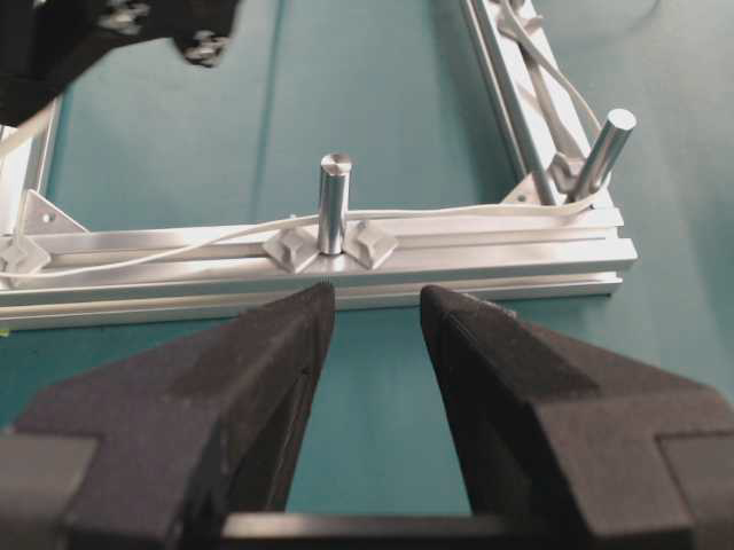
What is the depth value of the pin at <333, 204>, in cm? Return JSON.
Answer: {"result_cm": 29.3}
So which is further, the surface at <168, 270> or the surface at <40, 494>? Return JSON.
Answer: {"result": "surface at <168, 270>"}
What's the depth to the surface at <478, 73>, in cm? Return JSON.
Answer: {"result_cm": 44.3}
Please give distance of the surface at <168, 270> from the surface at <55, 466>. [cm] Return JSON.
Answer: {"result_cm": 25.7}
